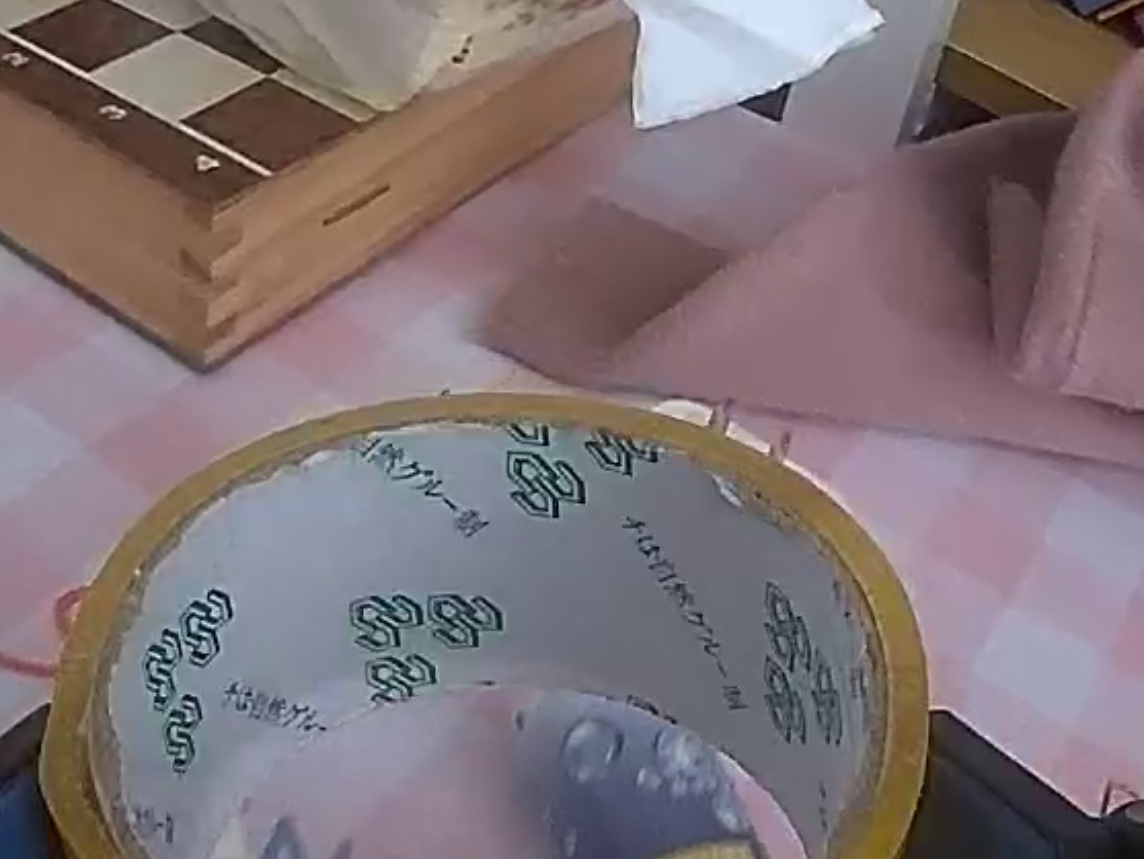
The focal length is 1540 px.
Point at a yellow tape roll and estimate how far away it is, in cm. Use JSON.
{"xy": [352, 564], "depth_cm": 15.8}
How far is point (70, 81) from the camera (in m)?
0.356
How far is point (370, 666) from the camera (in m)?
0.164
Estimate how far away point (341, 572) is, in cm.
15.8
